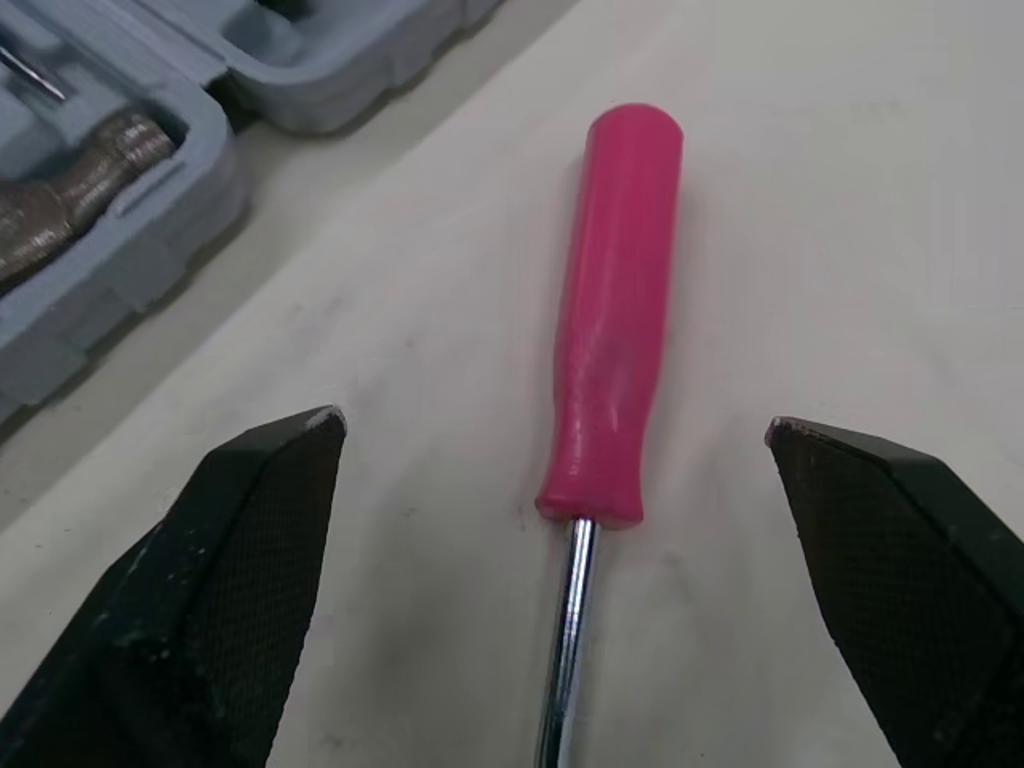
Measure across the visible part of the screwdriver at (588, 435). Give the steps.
Physical size ≈ 1.5 cm
Edge pixels: (554, 431), (641, 442)
Apparent size = √((641 - 554)² + (442 - 431)²) = 88 px
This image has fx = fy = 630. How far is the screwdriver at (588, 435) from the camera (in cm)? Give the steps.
Distance from the camera = focal length · physical size / apparent size = 630 · 1.5 / 88 = 10.7 cm
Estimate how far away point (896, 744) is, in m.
0.07
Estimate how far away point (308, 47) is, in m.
0.15
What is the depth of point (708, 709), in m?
0.10
